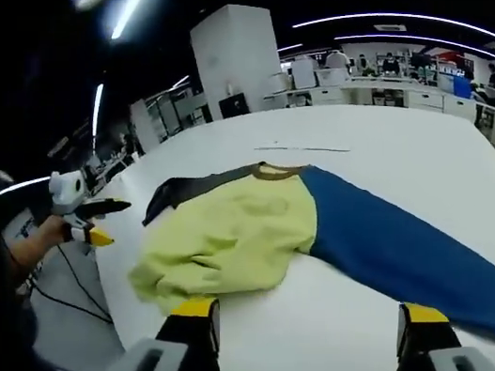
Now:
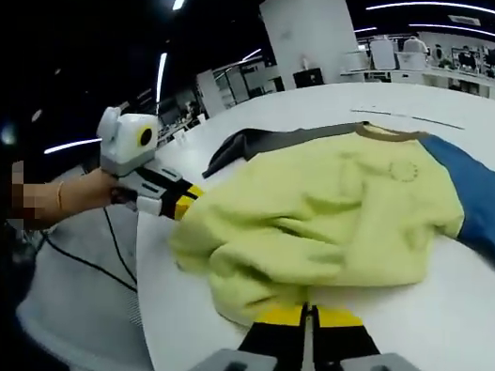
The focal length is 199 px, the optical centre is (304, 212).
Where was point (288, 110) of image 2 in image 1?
[208, 150]
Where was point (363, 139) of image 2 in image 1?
[256, 181]
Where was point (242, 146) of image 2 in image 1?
[169, 196]
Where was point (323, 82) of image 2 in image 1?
[247, 107]
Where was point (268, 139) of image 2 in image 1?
[189, 186]
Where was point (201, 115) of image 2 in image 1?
[135, 153]
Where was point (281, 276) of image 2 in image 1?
[191, 290]
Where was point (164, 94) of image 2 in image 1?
[100, 127]
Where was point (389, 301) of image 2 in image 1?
[259, 298]
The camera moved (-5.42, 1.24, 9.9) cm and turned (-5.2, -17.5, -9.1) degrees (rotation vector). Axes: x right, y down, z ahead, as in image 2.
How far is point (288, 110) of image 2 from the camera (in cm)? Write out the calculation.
Match in image 1: (208, 150)
Lens distortion: too large to triangulate
Estimated depth ≈ 63.3 cm
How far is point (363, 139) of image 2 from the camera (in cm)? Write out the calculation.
Match in image 1: (256, 181)
Lens distortion: too large to triangulate
Estimated depth ≈ 28.6 cm
